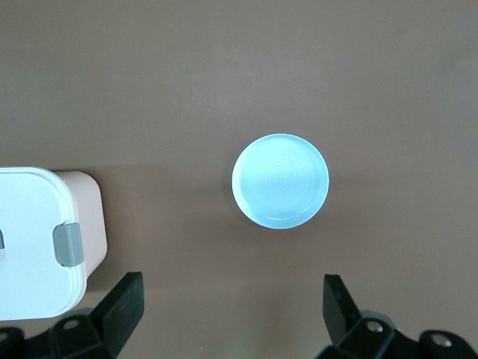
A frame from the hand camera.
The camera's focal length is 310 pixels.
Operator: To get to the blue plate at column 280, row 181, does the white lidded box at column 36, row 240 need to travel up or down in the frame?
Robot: Up
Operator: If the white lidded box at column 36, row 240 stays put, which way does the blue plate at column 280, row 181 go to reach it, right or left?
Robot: Left
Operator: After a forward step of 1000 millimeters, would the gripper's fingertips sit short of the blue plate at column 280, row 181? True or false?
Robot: False
